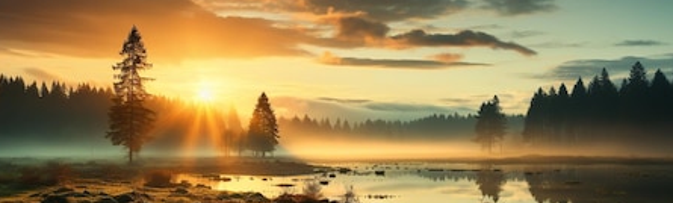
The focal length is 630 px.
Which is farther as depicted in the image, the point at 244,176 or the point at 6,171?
the point at 244,176

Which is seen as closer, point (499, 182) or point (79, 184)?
point (79, 184)

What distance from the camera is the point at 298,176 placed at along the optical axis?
7590 centimetres

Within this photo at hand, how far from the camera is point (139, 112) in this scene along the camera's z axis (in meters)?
80.0

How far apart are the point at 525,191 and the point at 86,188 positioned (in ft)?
101

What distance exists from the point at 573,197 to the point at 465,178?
1054 inches

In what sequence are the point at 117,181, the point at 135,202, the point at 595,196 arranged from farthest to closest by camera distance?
the point at 117,181
the point at 595,196
the point at 135,202

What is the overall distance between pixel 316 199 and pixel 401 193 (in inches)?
537

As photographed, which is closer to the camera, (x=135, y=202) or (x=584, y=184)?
(x=135, y=202)

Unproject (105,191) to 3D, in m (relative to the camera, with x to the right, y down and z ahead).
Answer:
(-12.89, 5.06, 36.29)

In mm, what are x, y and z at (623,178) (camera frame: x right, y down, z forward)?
(28457, 7549, 60151)

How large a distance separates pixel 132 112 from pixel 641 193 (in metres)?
59.1

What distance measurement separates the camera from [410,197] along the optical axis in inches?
1732

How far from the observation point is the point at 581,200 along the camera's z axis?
39.3 metres

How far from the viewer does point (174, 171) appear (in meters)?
75.1

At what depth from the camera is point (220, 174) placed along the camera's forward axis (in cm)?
7800

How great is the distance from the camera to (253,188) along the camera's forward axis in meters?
53.8

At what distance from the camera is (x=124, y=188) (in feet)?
135

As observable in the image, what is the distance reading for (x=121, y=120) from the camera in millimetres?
79731

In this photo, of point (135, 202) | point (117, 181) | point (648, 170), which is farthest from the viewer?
point (648, 170)

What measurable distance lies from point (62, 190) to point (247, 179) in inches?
1361

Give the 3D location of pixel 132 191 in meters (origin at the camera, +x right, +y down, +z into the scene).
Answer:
(-11.53, 5.13, 36.68)

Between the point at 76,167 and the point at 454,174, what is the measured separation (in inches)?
1754
